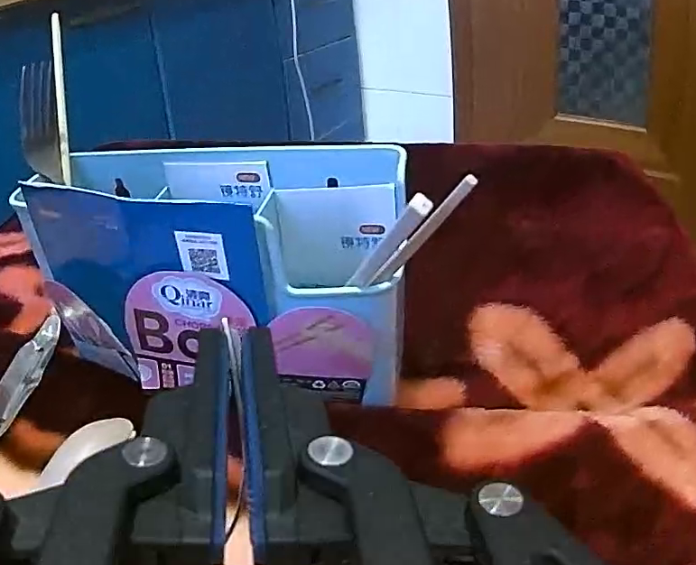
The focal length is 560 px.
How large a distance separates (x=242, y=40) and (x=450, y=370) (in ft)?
3.29

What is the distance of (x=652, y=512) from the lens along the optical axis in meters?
0.20

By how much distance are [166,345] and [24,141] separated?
13.1cm

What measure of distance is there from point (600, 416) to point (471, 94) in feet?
4.37

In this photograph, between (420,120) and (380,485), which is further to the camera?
(420,120)

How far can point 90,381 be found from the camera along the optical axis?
0.907 feet

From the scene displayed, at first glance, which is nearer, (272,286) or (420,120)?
(272,286)

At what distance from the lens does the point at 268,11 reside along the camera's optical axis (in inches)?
44.73

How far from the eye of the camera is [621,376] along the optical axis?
11.01 inches

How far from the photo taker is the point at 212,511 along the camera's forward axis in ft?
0.24

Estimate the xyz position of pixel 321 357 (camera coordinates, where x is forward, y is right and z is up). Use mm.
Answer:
(248, -11, -34)

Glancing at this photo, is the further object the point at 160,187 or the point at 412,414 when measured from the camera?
the point at 160,187

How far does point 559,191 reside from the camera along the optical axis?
16.83 inches

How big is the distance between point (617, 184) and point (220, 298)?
356 mm

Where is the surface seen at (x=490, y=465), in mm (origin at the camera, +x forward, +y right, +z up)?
(228, 64, -80)

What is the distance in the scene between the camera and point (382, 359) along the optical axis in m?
0.26

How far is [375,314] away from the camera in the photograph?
0.24m
